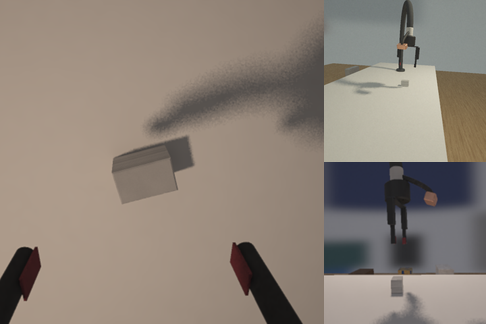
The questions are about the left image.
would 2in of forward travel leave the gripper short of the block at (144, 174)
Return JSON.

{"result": true}

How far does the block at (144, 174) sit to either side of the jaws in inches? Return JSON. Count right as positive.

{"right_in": 0.3}

